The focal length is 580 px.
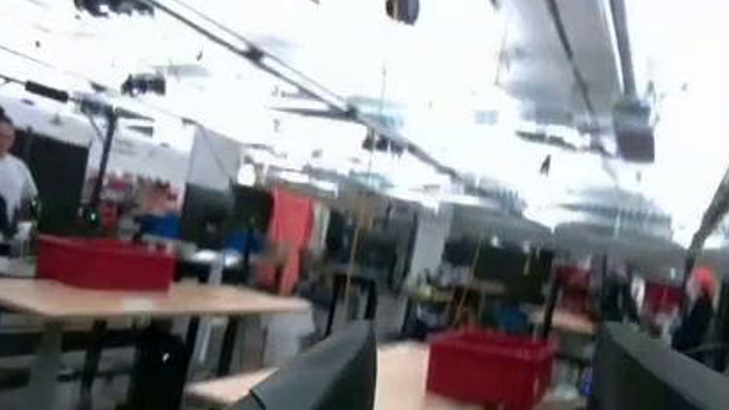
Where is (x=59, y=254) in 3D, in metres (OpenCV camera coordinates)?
(-1.660, 0.283, 3.373)

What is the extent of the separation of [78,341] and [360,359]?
4.052 meters

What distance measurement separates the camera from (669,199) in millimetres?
4929

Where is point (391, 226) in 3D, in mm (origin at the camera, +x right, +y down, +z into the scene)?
(273, 213, 5629)

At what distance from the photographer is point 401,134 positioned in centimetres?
563.2

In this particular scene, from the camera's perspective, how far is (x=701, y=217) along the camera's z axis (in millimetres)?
4819

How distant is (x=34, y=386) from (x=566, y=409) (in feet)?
8.882

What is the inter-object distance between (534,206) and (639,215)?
957mm

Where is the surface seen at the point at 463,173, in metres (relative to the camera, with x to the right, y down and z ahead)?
(0.977, -0.307, 5.567)

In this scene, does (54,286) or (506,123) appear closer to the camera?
(54,286)

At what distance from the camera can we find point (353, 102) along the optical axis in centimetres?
562.9

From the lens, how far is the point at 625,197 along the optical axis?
198.67 inches

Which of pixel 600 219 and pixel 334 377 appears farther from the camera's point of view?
pixel 600 219

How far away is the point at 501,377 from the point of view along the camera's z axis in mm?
2031

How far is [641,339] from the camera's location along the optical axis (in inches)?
3.51

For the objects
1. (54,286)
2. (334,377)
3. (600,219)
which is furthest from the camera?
(600,219)

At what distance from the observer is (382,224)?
5632 mm

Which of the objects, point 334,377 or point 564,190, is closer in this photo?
point 334,377

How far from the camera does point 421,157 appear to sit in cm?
566.3

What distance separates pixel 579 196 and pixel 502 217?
74.1 cm

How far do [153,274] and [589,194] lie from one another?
3751 millimetres

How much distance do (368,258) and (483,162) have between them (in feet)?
4.752

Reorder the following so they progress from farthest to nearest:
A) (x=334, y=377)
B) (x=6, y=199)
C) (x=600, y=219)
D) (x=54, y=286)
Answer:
(x=600, y=219), (x=6, y=199), (x=54, y=286), (x=334, y=377)
